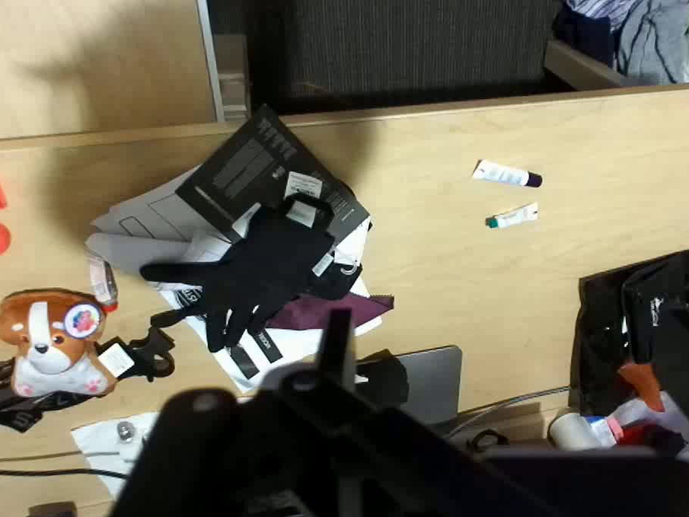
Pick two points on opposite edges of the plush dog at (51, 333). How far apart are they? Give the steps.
True size ≈ 11.3 cm
Opposite edges: (44, 289), (61, 390)
Size in the image = √((61 - 44)² + (390 - 289)²) = 102 px
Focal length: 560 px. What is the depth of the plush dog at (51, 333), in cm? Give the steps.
Depth = focal length · true size / size in the image = 560 · 11.3 / 102 = 62.0 cm
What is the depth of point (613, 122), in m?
0.653
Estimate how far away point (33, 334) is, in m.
0.568
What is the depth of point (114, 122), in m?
0.590
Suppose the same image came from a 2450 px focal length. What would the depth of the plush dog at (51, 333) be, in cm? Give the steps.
Depth = focal length · true size / size in the image = 2450 · 11.3 / 102 = 271.4 cm
